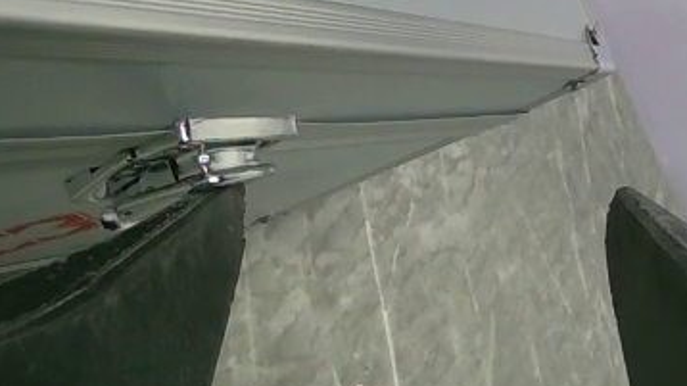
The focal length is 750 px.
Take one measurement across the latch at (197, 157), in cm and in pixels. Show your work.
Real span ~ 4.7 cm
Edges: (80, 202), (294, 121)
Span in the image = sqrt((294 - 80)**2 + (202 - 121)**2) = 229 px
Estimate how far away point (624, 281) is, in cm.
13.2
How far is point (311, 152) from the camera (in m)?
0.186
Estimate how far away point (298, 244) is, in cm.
31.9
